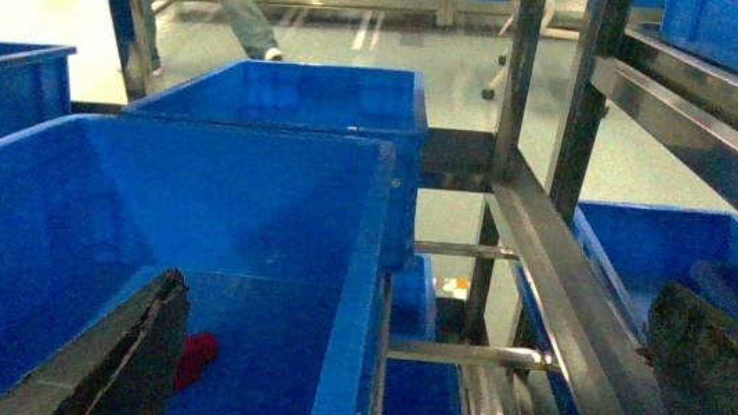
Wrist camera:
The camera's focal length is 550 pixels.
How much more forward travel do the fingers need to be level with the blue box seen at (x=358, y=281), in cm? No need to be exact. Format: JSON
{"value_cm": 14}
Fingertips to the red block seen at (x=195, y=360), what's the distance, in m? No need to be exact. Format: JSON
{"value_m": 0.38}
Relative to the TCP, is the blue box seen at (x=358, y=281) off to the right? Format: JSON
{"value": false}
